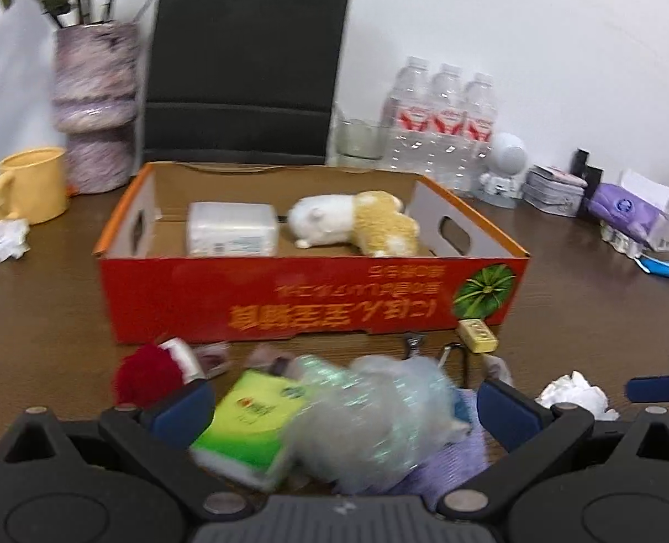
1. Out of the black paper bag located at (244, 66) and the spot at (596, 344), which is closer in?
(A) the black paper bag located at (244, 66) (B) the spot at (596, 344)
B
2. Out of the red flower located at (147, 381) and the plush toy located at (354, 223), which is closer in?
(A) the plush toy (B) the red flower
B
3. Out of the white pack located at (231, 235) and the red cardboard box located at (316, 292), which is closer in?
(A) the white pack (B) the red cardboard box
B
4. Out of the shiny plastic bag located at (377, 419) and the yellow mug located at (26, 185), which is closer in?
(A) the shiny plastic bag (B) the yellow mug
A
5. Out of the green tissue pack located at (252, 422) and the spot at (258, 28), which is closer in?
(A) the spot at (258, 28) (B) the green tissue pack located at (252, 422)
B
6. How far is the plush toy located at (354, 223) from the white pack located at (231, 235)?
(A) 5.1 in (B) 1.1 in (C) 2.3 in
A
